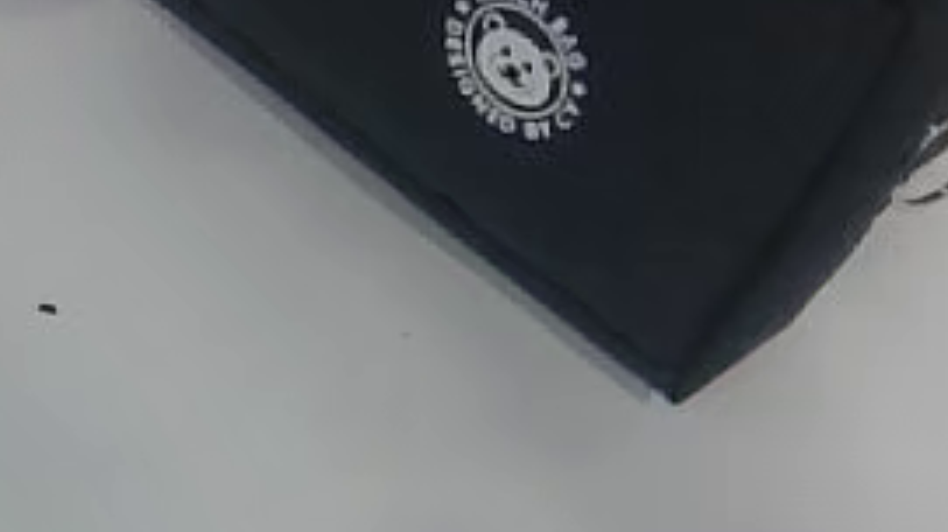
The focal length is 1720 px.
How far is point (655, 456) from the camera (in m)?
0.405
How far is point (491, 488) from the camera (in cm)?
39.5
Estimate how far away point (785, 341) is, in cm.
42.3
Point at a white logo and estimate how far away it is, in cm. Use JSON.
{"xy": [512, 50], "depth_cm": 34.2}
